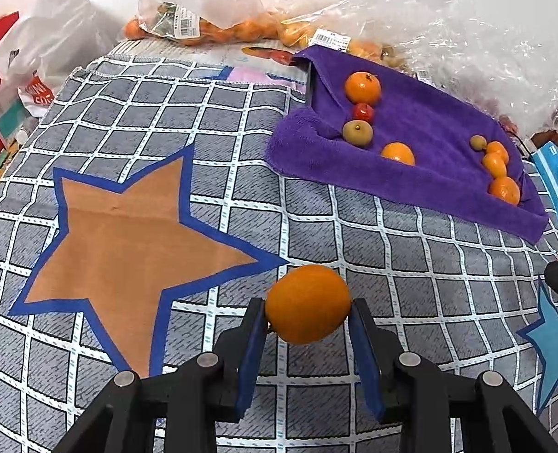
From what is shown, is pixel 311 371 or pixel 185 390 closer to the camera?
pixel 185 390

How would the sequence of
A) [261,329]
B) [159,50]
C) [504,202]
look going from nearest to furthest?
1. [261,329]
2. [504,202]
3. [159,50]

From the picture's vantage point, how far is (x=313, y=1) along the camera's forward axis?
12.75 inches

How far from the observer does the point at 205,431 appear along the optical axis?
49 millimetres

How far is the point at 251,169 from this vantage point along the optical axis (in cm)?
21.5

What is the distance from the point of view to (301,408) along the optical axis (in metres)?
0.134

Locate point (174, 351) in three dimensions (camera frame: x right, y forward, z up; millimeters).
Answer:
(-59, 139, -68)

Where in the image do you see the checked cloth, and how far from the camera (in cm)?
[358, 246], 20.1 cm

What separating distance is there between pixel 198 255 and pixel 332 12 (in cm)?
39.5

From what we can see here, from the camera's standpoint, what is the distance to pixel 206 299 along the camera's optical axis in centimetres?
16.0

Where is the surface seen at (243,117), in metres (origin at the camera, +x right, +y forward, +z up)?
(-0.035, 0.254, 0.103)

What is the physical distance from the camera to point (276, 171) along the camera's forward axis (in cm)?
22.0

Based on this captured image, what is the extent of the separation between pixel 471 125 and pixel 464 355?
349 mm

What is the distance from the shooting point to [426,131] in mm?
307

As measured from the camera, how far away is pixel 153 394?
0.064 metres

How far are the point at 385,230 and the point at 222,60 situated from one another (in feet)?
0.920

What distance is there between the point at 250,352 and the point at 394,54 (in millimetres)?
461

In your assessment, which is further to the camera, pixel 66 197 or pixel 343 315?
pixel 66 197
